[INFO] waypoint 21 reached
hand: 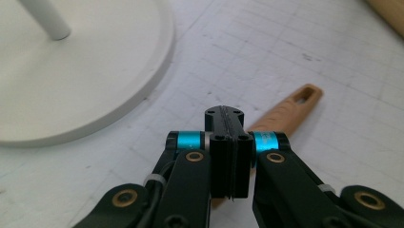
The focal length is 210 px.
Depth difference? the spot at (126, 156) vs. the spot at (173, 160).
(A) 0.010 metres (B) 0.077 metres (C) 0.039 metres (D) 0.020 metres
(B) 0.077 metres
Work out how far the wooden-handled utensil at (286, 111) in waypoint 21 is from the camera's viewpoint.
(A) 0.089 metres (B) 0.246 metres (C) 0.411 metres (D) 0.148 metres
(D) 0.148 metres
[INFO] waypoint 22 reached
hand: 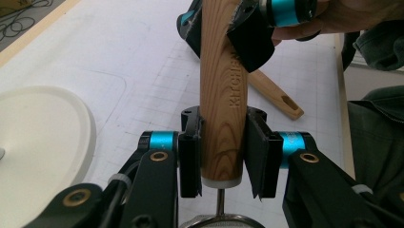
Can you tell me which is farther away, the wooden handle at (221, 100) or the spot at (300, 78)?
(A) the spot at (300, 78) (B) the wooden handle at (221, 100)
(A) the spot at (300, 78)
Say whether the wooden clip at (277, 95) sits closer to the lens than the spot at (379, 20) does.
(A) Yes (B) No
(B) No
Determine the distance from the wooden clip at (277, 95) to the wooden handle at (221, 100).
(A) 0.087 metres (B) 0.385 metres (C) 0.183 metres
(C) 0.183 metres
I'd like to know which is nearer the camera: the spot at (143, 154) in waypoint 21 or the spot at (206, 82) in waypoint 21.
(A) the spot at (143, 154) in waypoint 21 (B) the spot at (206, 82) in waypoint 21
(A) the spot at (143, 154) in waypoint 21
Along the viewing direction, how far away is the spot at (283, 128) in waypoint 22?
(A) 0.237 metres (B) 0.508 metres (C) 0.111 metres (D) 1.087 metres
(A) 0.237 metres
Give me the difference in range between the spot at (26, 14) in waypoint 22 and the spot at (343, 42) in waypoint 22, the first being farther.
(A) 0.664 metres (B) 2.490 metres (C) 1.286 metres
(C) 1.286 metres
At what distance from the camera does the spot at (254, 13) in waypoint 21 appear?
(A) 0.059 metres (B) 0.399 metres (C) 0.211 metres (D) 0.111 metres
(C) 0.211 metres
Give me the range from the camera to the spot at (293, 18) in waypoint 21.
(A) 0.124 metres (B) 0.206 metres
(B) 0.206 metres
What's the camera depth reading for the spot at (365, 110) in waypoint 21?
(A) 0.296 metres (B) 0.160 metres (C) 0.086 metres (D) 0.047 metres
(B) 0.160 metres
